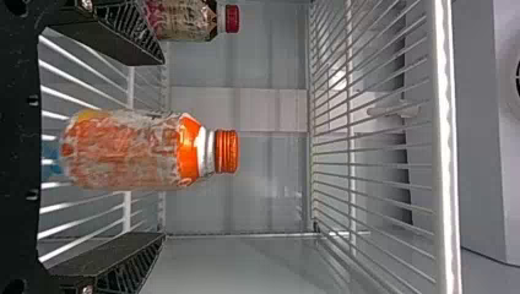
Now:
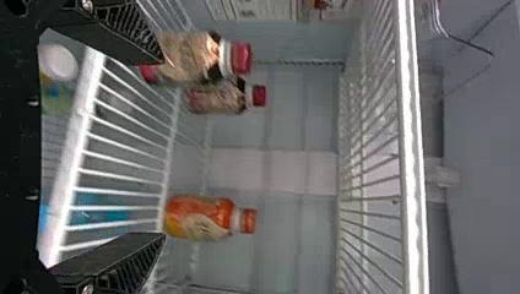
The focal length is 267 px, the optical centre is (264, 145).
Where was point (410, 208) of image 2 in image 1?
[440, 109]
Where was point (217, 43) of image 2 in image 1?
out of view
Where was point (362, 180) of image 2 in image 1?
[348, 107]
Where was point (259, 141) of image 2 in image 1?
[223, 78]
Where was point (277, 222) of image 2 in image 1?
[248, 163]
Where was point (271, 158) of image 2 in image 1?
[238, 95]
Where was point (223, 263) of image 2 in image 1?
[193, 210]
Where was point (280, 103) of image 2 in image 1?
[244, 36]
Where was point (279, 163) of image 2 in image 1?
[247, 101]
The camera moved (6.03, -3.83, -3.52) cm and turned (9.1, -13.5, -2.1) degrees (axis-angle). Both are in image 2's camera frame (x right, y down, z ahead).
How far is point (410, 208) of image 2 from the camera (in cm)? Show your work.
Match in image 1: (440, 109)
Lens distortion: small
Corrected for the turn = (440, 109) rotated by (-9.1, 13.5, 2.1) degrees = (548, 158)
Disparity in x = 548 − 410 = 138 px
Pixels from centre = 548 − 264 = 284 px
Depth = (focal length × move right − pixels from centre × move ahead) / disparity = (267 × 6.03 − 284 × (-3.52)) / 138 = (1610.01 − (-999.68)) / 138 = 2609.69 / 138 = 18.9 cm
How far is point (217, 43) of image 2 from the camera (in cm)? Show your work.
Match in image 1: out of view, so can't triangulate
Depth by eye ≈ 29.2 cm
